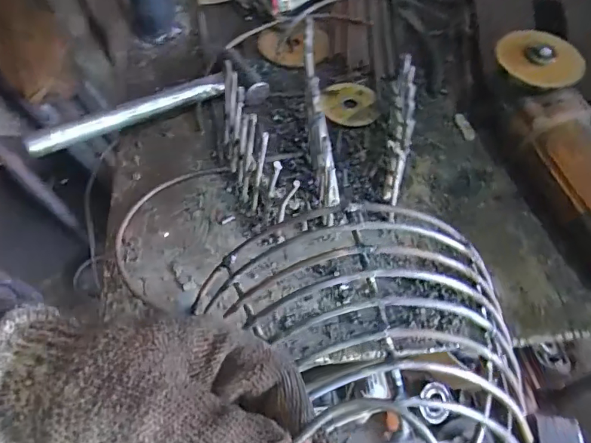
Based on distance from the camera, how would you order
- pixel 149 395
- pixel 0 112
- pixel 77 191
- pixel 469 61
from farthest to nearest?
pixel 77 191 → pixel 0 112 → pixel 469 61 → pixel 149 395

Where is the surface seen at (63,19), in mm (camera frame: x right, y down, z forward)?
(-529, -462, 1074)

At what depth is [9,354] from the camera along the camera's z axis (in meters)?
0.202

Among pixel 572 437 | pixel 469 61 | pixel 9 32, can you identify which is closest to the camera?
pixel 469 61

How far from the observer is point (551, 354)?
1.178m

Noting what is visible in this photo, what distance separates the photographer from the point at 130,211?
1.425 ft

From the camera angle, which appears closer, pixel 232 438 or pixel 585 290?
pixel 232 438

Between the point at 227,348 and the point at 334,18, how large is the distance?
48.3cm

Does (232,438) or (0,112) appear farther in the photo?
(0,112)

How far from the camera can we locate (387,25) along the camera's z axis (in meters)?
0.585

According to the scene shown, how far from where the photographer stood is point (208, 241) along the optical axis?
428 mm

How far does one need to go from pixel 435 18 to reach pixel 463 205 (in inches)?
11.23

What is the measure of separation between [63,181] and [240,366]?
1525mm

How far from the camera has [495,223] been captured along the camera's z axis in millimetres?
455

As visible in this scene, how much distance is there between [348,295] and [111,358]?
240 millimetres

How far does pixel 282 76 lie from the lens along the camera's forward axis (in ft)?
1.827

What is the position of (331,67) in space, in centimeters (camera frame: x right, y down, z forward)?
(4.2, -18.2, 55.5)

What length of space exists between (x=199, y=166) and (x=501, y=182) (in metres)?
0.306

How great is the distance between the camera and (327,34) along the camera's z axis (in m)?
0.568

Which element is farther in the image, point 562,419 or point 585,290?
point 562,419

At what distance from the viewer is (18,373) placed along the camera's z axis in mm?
198

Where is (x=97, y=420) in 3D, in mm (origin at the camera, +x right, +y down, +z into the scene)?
(-77, 77, 182)

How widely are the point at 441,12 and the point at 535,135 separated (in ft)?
0.869
